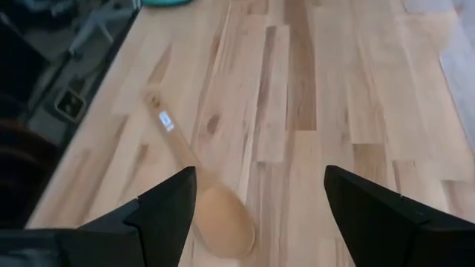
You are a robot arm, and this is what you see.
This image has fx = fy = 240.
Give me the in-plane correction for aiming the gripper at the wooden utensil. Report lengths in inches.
Adjust 1.3 inches to the left and 5.8 inches down.
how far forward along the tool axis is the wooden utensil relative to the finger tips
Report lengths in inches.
Close to 5.6 inches.
